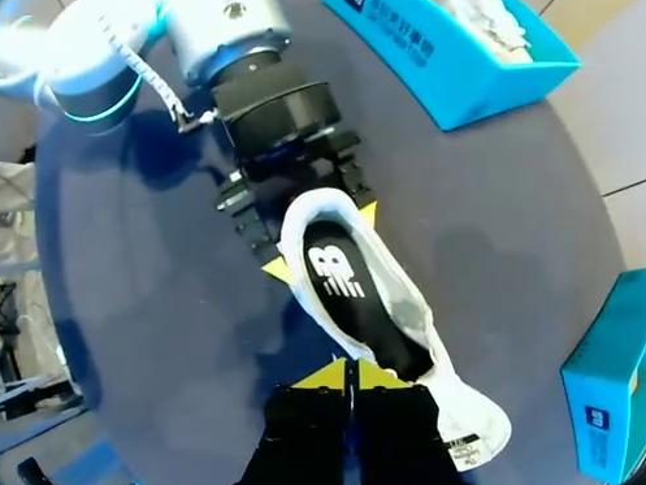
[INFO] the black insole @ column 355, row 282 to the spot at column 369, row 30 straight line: 376mm
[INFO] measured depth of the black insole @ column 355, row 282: 247mm
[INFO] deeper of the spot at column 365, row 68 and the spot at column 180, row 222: the spot at column 365, row 68
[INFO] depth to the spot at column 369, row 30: 325mm
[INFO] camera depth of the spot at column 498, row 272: 295mm
